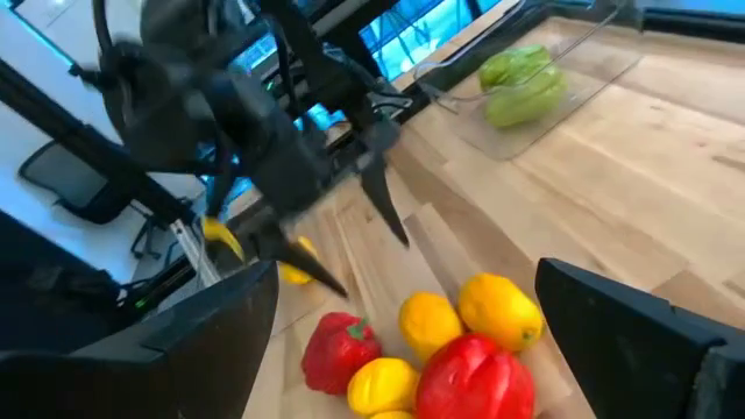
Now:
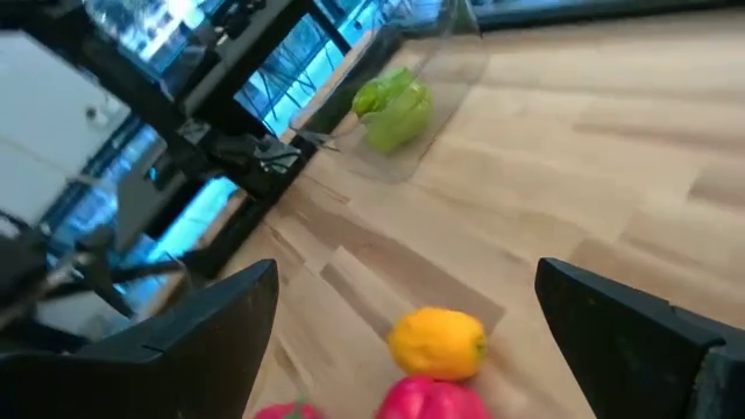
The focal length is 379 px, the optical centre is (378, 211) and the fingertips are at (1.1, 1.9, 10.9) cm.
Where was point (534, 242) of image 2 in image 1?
[625, 257]
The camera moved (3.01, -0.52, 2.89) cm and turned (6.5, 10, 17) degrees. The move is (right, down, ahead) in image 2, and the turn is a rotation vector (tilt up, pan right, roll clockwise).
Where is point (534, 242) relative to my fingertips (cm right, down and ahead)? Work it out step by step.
In image 1: (625, 257)
Lens distortion: small, but the parallax is too slight for a reliable depth
Estimated depth ≈ 32.0 cm
Right of the camera = (x − centre x) × depth ÷ focal length = (534 − 378) × 32.0 ÷ 379 = 13.2 cm
Down from the camera = (y − centre y) × depth ÷ focal length = (242 − 211) × 32.0 ÷ 379 = 2.6 cm
From the fingertips = (right, down, depth) − fingertips = (13.2, 2.6, 32.0) − (1.1, 1.9, 10.9) = (12.1, 0.7, 21.1) cm
Between the fingers? no
